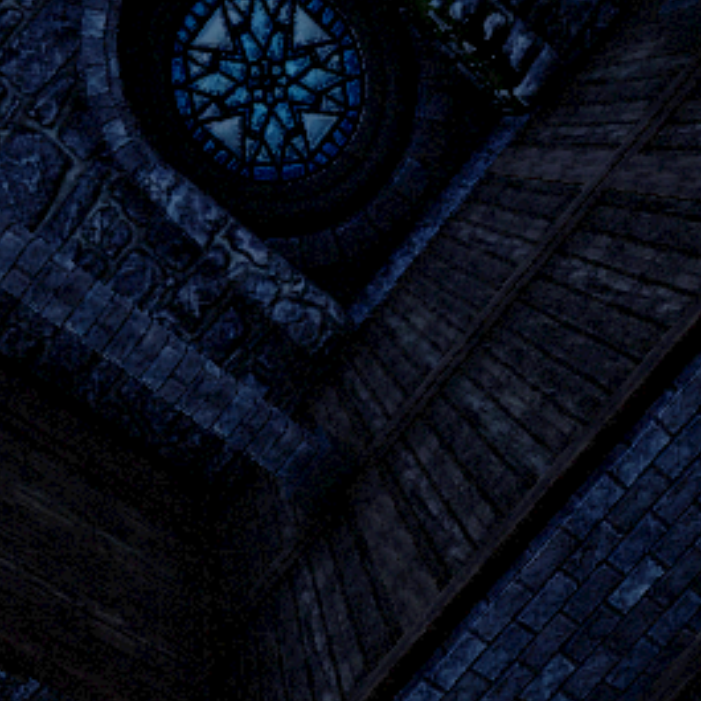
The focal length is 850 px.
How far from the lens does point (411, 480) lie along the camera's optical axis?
19.3 ft

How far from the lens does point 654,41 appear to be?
7.54 m

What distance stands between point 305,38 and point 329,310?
2.99 m

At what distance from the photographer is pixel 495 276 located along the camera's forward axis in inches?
277

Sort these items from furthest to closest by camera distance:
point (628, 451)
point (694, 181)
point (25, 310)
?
point (25, 310)
point (694, 181)
point (628, 451)

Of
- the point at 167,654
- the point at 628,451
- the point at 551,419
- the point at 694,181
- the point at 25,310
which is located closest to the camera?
the point at 628,451

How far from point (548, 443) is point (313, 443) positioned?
2.42 metres

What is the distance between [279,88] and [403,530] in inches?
236

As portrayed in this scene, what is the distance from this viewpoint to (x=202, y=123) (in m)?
9.77

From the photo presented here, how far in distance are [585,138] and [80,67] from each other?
4600mm

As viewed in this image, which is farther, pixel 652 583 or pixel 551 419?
pixel 551 419

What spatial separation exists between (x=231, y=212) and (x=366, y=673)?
6.31 m

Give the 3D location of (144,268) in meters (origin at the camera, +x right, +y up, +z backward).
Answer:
(-2.00, 0.74, -8.87)

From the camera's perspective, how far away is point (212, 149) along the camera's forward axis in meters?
9.84

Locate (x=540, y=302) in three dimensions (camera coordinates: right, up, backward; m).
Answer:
(1.38, 0.31, -6.02)

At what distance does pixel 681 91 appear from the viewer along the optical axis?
20.7ft

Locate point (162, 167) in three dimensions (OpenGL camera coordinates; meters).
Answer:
(-1.73, 1.66, -8.63)

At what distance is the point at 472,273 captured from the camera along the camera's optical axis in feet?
24.8

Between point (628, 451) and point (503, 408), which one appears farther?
point (503, 408)

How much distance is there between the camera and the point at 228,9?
9.57m

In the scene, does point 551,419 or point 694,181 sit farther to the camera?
point 694,181

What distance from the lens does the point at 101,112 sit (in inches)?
332

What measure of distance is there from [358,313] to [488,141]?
7.90 ft
